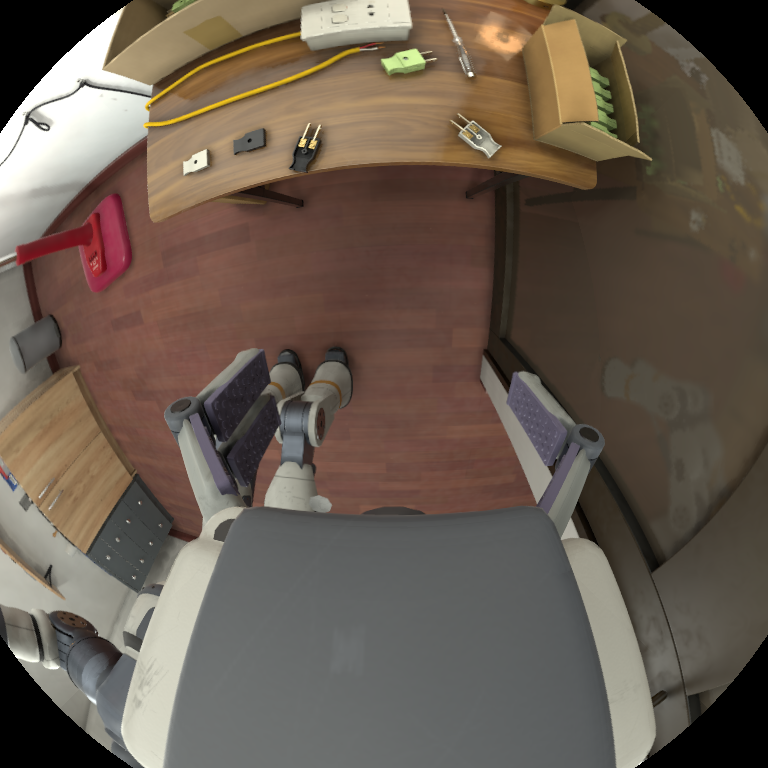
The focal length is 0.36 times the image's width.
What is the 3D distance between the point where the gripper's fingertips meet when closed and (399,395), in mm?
838

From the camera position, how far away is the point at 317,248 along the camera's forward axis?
722 mm

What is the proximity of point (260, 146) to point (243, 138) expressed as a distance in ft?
0.097

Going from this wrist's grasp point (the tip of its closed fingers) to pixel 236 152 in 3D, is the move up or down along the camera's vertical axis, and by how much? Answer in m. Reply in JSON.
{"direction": "up", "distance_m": 0.271}

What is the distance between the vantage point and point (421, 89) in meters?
0.174

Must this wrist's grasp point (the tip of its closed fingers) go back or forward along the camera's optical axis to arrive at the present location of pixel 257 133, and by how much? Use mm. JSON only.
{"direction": "forward", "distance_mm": 63}

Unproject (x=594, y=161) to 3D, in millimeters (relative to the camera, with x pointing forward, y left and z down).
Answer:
(190, -261, -276)

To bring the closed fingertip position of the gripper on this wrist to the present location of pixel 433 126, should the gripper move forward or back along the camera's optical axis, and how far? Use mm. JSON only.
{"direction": "forward", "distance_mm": 67}

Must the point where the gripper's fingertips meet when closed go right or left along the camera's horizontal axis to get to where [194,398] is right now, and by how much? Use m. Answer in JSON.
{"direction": "left", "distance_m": 0.071}

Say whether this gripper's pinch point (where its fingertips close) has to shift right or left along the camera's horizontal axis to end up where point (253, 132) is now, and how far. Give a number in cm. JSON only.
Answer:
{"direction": "left", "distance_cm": 15.1}

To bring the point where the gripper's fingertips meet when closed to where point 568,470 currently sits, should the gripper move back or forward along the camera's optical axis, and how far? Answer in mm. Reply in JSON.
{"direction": "back", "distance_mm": 63}

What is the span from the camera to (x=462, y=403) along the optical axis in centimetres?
97.6

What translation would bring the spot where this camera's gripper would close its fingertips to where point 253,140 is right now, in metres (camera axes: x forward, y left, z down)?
(0.068, 0.151, -0.277)

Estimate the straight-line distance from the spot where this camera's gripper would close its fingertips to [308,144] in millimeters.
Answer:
282

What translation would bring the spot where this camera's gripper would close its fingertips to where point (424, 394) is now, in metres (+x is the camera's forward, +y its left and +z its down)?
(0.830, -0.139, 0.035)

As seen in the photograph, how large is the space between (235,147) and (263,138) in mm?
38

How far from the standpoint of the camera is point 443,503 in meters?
1.294

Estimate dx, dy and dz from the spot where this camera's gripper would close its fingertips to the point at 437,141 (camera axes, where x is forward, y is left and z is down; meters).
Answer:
(0.077, -0.053, -0.259)

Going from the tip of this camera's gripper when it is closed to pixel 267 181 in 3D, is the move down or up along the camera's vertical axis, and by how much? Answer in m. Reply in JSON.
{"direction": "up", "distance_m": 0.234}

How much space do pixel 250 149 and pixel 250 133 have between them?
0.022 m
